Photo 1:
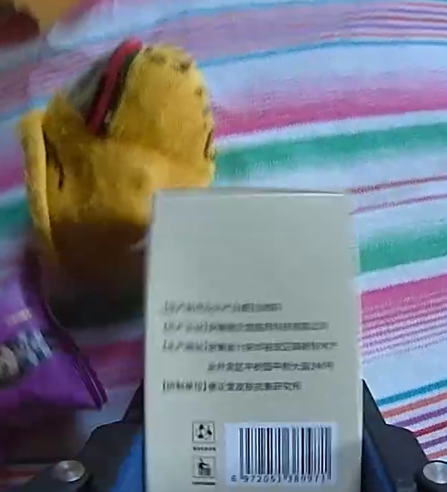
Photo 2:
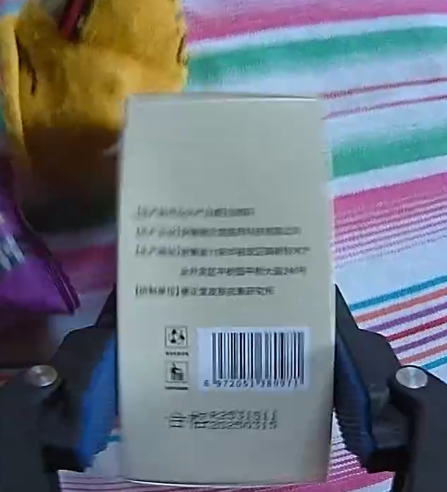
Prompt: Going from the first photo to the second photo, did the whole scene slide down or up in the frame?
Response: up

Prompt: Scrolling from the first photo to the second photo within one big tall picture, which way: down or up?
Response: down

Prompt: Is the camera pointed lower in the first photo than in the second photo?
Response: no

